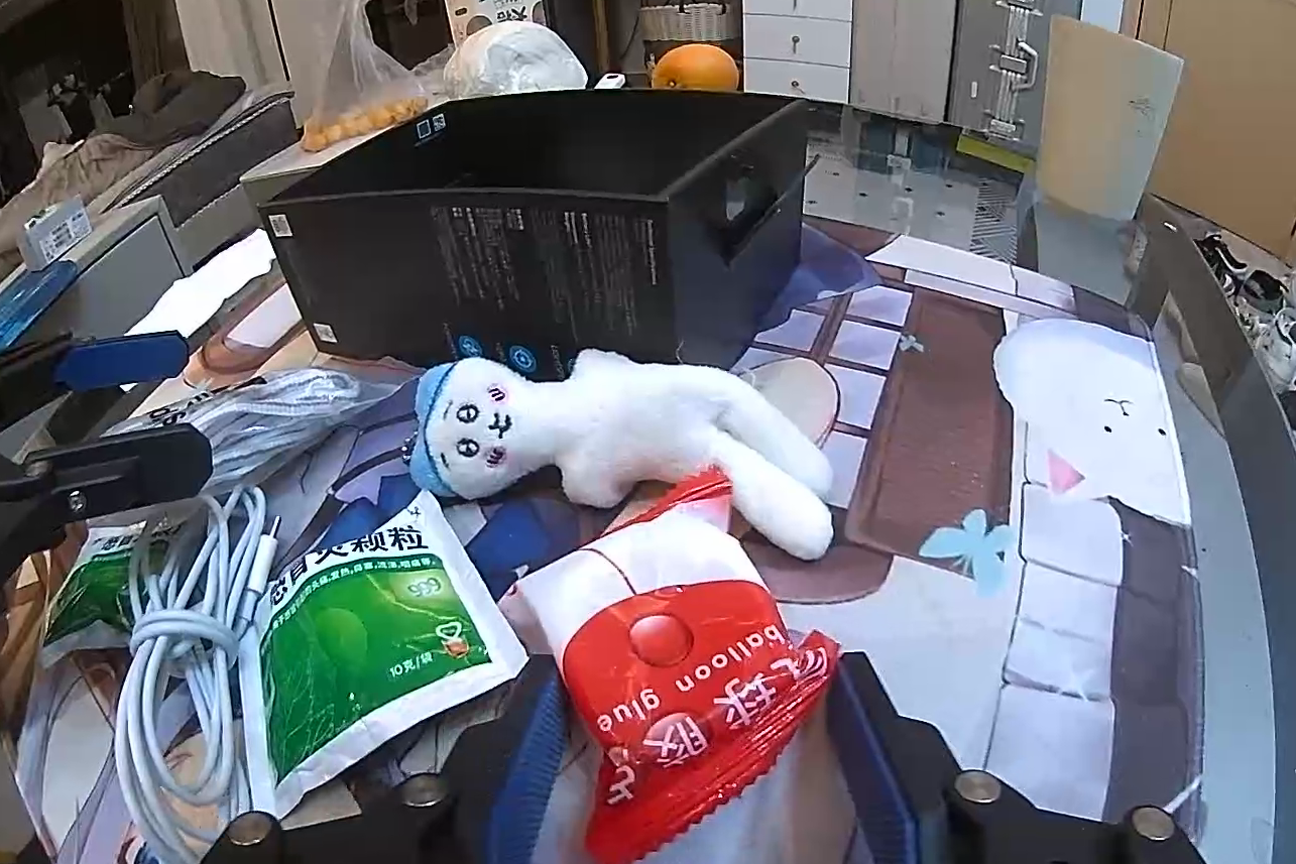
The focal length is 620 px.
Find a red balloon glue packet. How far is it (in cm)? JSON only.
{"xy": [690, 710], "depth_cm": 10.3}
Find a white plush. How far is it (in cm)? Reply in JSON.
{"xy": [629, 438], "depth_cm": 14.5}
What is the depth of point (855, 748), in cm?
9.8
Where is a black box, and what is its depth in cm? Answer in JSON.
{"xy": [549, 256], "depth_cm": 14.3}
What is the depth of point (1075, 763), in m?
0.113
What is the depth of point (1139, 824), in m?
0.061
